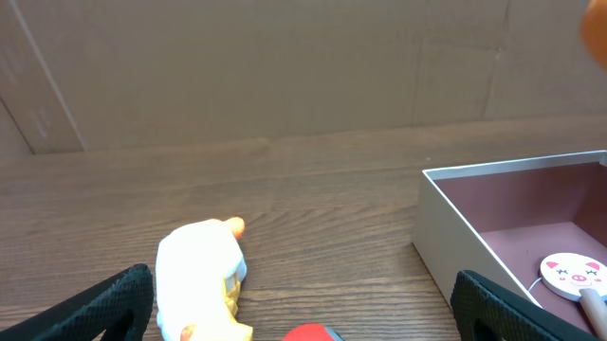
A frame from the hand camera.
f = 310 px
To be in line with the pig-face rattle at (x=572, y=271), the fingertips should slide 24.1 cm right.
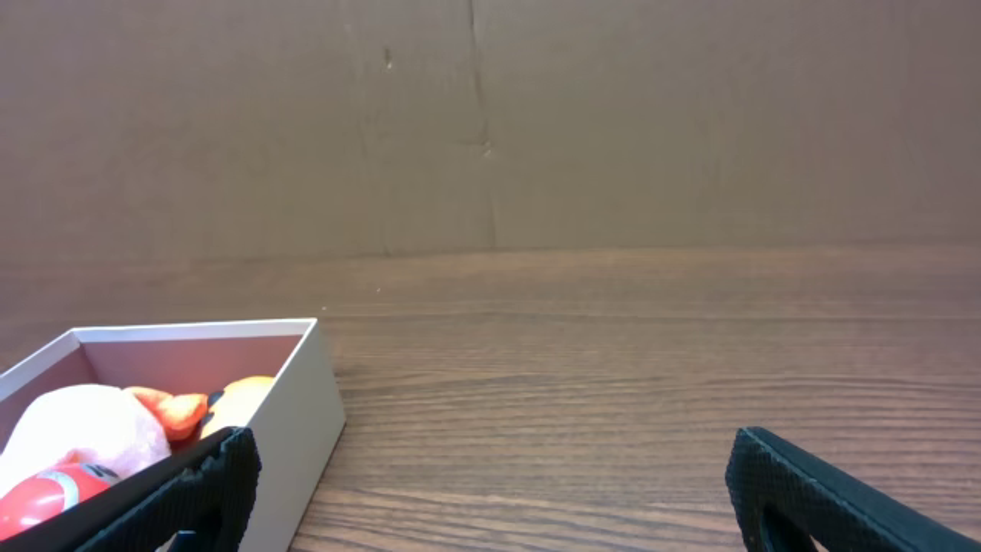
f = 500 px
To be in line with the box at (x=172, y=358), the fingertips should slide 23.5 cm left.
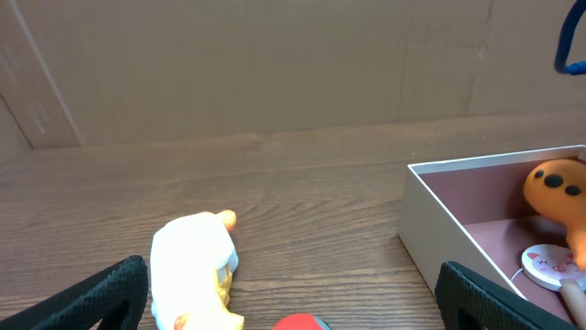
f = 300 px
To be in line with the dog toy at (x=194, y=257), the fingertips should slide 8.3 cm left.
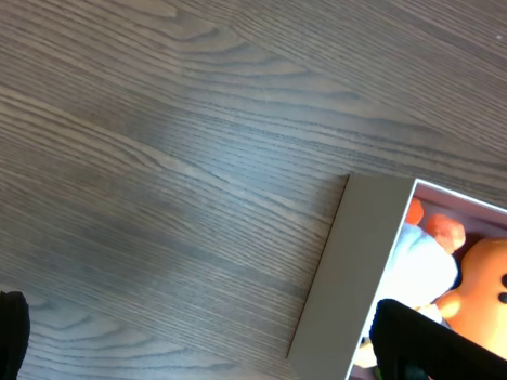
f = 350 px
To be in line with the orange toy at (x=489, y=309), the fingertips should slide 24.7 cm right.
